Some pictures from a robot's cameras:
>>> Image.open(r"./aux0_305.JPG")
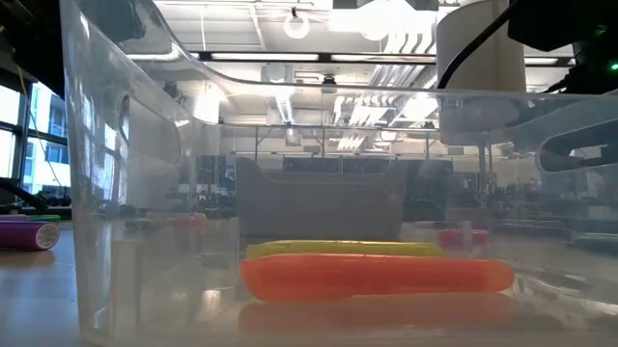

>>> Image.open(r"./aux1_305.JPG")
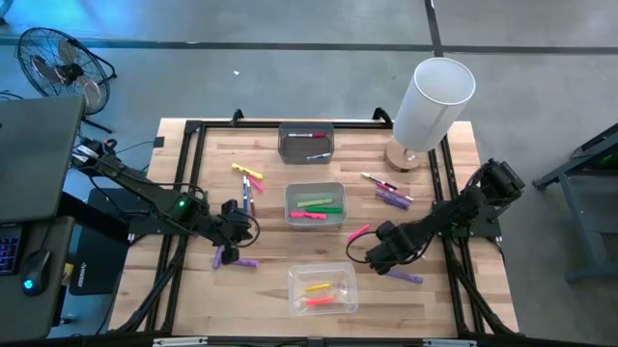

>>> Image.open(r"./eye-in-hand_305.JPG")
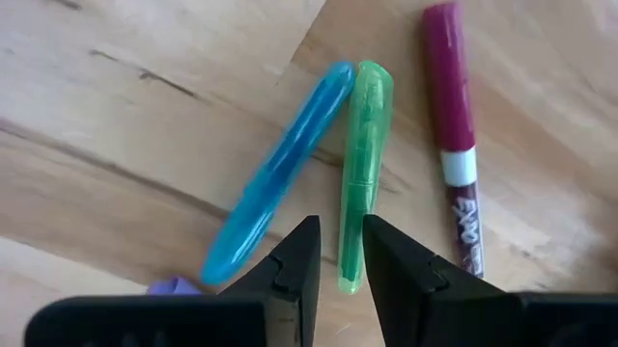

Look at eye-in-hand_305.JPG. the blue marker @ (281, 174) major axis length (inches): 3.7
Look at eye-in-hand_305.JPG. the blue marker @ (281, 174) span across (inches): 0.5
